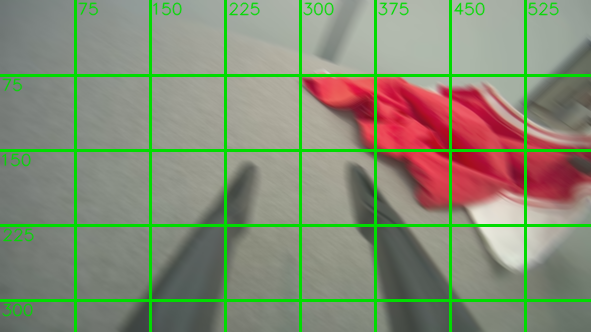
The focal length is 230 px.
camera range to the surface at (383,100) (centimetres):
27.6
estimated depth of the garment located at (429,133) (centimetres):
24.5
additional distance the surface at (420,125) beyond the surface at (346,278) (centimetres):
9.7
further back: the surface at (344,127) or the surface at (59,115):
surface at (344,127)
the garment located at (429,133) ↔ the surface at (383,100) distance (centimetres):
6.6
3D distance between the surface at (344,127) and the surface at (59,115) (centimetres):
25.0
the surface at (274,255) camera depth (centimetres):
14.6
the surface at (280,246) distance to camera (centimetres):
15.0
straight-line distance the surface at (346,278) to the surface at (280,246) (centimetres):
5.1
